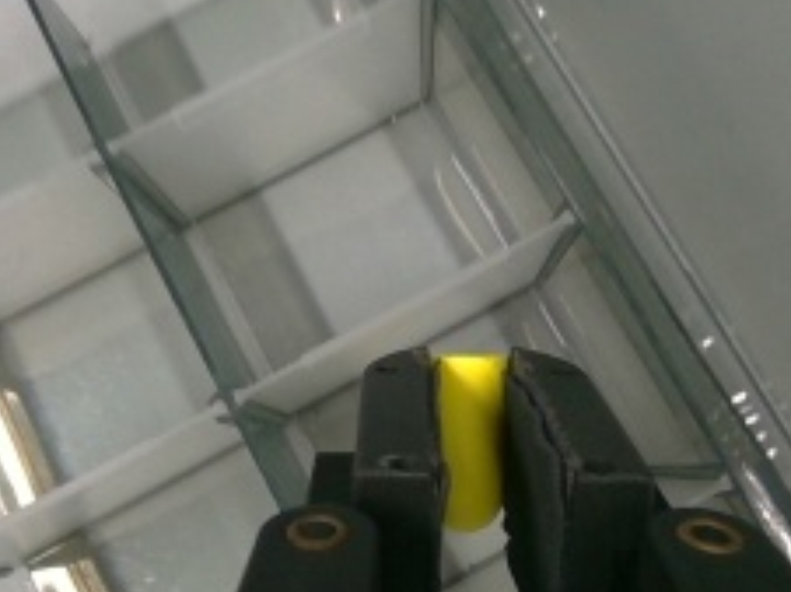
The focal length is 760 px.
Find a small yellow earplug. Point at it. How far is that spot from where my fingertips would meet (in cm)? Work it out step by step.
Where the fingertips would meet: at (451, 398), depth ≈ 11.2 cm
Small yellow earplug: at (470, 373), depth ≈ 8.9 cm
Forward = object depth − fingertip depth = 8.9 − 11.2 = -2.3 cm
Right of the fingertips ≈ 0.0 cm
Down from the fingertips ≈ -0.4 cm
Total distance = √(forward² + right² + down²) = √((-2.3)² + 0.0² + (-0.4)²) = 2.3 cm
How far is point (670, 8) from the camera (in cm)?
16.8
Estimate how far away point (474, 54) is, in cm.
13.0
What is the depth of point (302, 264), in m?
0.165
